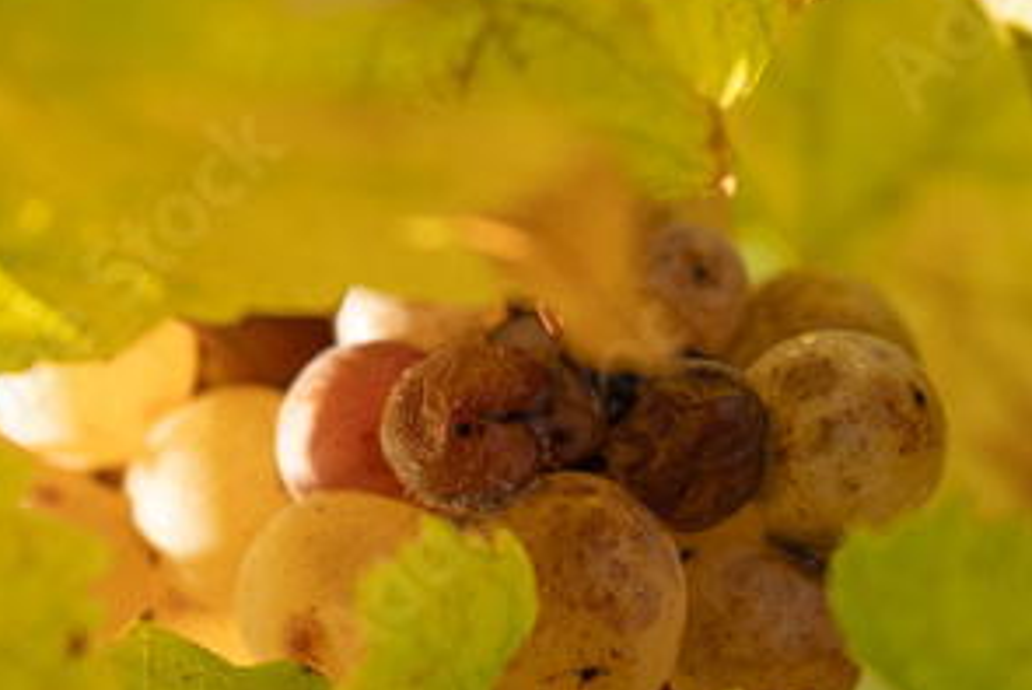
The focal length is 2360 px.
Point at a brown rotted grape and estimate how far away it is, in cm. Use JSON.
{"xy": [470, 425], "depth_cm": 13.8}
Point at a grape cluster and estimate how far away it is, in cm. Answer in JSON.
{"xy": [526, 457], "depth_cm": 14.2}
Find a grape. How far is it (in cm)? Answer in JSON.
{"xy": [592, 607], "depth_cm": 13.9}
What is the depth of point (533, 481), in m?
0.144
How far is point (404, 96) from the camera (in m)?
0.136
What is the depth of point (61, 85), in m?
0.129
